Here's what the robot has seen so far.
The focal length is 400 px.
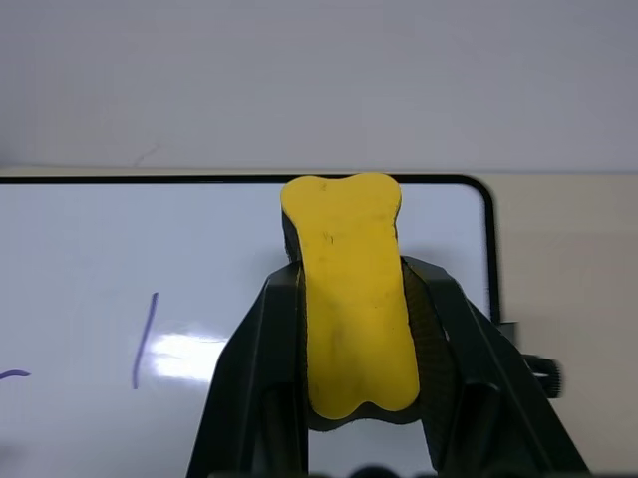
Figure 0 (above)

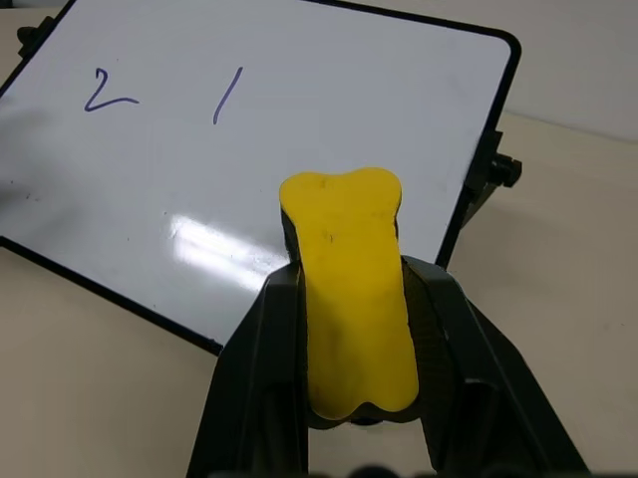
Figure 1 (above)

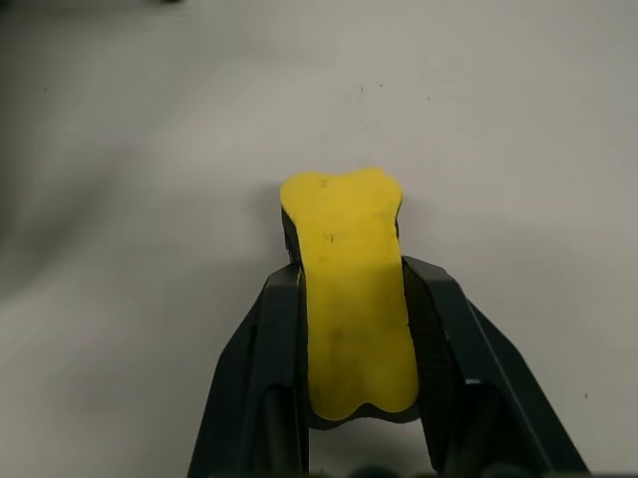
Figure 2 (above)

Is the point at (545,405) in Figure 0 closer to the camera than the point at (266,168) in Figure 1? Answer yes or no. yes
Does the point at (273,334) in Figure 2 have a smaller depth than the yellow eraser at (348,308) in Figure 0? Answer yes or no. yes
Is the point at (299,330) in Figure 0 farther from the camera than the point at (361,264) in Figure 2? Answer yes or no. no
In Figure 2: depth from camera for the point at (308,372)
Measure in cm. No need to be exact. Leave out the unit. 8
